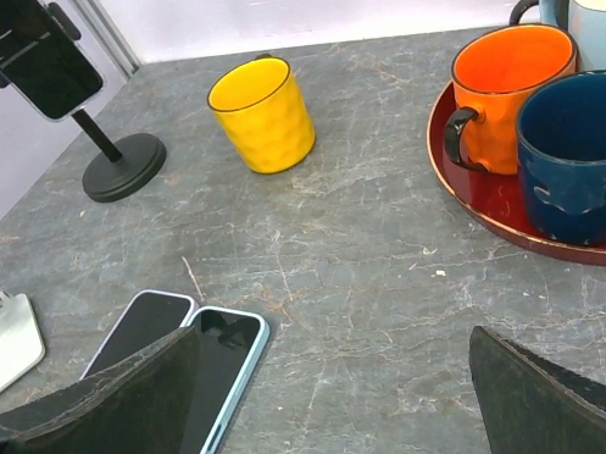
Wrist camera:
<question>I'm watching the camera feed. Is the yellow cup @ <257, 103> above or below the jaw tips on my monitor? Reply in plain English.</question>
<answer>In the picture, the yellow cup @ <257, 103> is above the jaw tips.</answer>
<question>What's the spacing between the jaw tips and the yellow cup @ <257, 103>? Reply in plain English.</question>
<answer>Straight-line range from the fingertips to the yellow cup @ <257, 103>: 34.2 cm.</answer>
